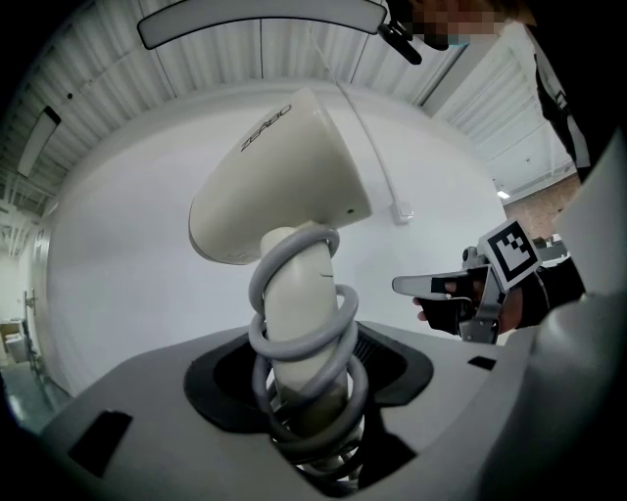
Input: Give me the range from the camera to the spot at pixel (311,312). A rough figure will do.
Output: Roughly 8 cm
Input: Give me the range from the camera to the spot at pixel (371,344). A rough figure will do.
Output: Roughly 7 cm
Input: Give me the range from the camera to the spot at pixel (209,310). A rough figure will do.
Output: Roughly 42 cm
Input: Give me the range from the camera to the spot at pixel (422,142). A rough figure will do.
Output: Roughly 75 cm
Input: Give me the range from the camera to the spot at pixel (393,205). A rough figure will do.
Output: Roughly 57 cm
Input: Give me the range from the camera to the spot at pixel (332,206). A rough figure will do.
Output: Roughly 9 cm
